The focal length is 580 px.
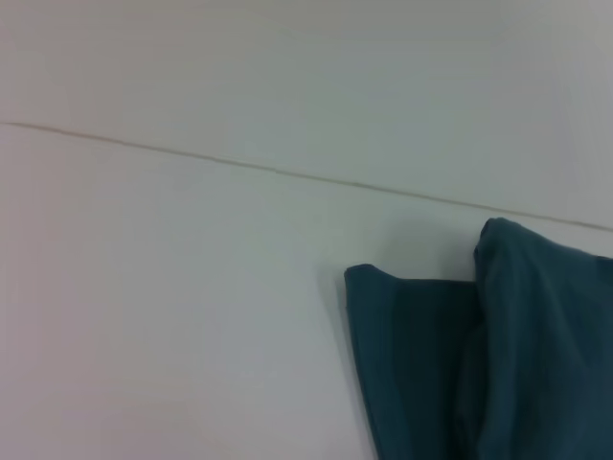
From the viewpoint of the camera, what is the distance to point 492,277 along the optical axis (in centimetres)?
28.3

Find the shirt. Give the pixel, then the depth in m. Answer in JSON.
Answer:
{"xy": [421, 375], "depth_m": 0.242}

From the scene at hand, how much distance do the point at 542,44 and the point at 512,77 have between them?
7.6 centimetres

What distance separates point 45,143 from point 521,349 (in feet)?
0.775

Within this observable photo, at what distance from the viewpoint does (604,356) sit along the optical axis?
27.8 centimetres

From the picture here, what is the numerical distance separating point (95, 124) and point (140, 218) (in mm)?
62

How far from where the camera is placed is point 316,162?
0.312 m

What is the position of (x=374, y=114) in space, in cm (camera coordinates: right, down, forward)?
(4.5, -7.2, 35.4)

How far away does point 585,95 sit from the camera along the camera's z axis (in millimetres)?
445

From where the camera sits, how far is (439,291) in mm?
274

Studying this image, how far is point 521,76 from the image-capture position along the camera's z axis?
437 mm

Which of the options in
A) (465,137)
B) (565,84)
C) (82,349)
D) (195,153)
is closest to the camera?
(82,349)

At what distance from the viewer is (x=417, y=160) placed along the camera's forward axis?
0.337 m

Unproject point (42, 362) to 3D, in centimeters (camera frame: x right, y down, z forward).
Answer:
(-9.0, 4.5, 20.6)

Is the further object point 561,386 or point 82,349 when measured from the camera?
point 561,386

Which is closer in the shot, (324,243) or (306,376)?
(306,376)

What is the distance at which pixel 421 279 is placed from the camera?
0.914ft

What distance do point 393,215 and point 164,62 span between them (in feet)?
0.508
